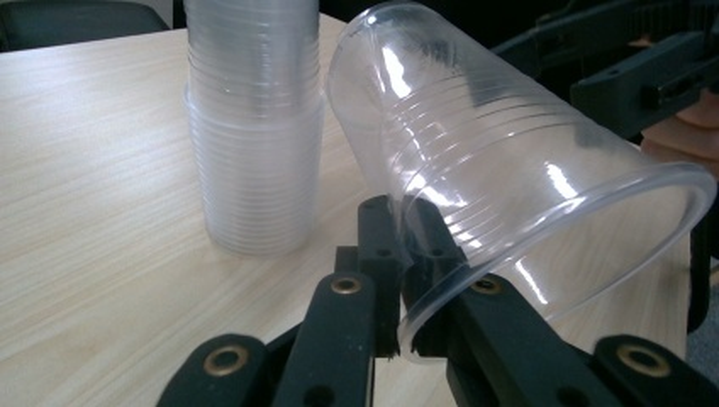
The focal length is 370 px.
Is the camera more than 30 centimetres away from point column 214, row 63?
no

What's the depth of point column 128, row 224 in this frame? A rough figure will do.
23 centimetres

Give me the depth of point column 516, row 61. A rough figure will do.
19 centimetres

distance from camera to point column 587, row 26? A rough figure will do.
17 centimetres

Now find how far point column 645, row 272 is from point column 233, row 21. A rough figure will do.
32 centimetres

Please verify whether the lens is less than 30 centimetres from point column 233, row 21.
yes

